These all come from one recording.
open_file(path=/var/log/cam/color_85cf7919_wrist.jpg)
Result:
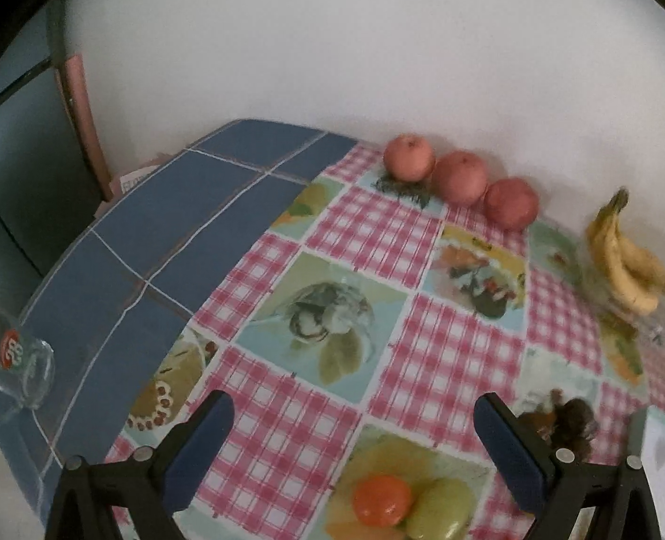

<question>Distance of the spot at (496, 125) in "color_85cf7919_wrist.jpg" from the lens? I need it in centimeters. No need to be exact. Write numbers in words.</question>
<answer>Thirty-four centimetres</answer>
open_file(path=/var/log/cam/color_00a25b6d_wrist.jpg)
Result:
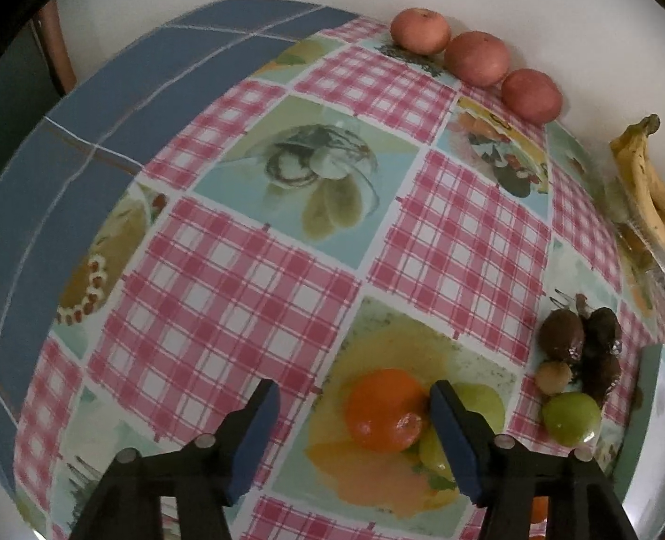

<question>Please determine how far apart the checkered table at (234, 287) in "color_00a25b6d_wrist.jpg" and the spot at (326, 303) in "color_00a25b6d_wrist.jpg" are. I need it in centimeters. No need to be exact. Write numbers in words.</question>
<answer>Five centimetres</answer>
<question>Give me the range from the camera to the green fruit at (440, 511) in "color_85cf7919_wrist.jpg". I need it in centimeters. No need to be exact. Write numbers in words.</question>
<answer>Twelve centimetres</answer>
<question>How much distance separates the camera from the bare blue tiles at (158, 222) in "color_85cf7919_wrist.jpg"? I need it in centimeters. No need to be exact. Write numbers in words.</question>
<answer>Thirty-two centimetres</answer>
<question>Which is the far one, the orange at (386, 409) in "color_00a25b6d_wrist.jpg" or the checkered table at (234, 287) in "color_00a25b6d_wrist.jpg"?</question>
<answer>The checkered table</answer>
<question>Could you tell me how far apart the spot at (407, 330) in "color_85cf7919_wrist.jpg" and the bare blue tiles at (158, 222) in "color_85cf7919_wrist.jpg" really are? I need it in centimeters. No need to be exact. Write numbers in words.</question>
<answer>Thirty-two centimetres</answer>
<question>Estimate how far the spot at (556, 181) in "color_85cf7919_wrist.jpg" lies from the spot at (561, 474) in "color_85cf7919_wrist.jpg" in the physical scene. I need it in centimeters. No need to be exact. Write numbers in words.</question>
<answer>Forty-five centimetres</answer>
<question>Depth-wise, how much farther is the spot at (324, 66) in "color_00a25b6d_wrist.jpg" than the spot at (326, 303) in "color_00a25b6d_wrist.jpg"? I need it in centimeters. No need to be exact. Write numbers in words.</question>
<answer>Seven centimetres</answer>
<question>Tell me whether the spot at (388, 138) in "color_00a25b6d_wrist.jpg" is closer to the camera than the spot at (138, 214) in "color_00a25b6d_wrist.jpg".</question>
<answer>No</answer>
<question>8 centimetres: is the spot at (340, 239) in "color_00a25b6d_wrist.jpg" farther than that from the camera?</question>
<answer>Yes</answer>
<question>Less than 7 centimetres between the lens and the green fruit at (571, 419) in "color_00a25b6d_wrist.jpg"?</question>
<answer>No</answer>
